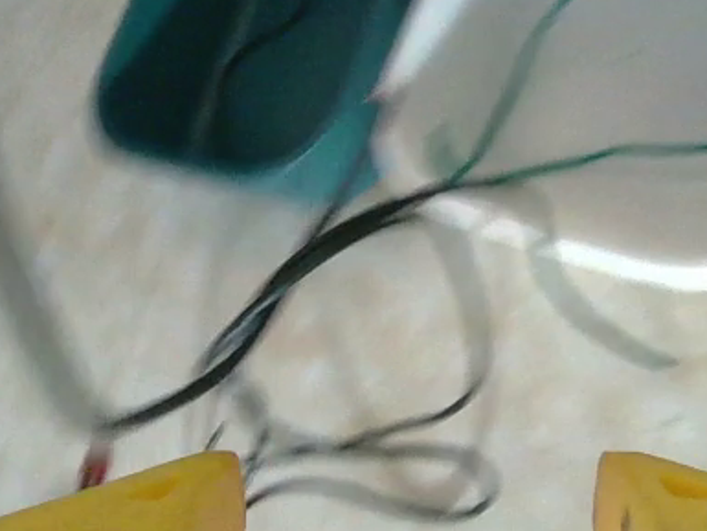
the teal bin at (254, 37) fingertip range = 36.5 cm
